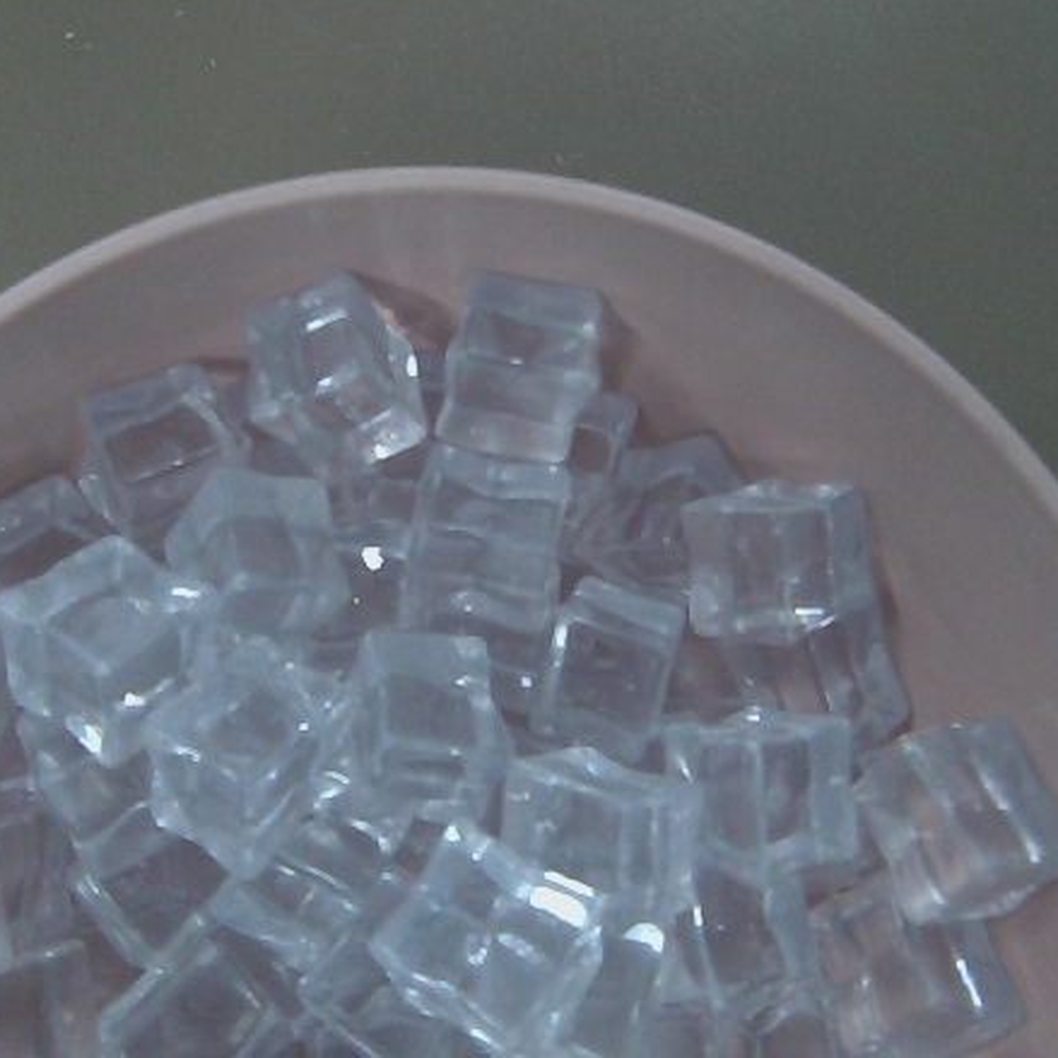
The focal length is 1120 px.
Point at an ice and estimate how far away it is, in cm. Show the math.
Position in the image: (970, 830)
Edge pixels: (889, 864), (1036, 773)
Size in the image = √((1036 - 889)² + (864 - 773)²) = 173 px
Physical size ≈ 2.7 cm
Depth = focal length × physical size / size in the image = 1120 × 2.7 / 173 = 17.5 cm
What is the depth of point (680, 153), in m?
0.265
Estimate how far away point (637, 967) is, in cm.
17.8
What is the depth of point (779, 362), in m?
0.176
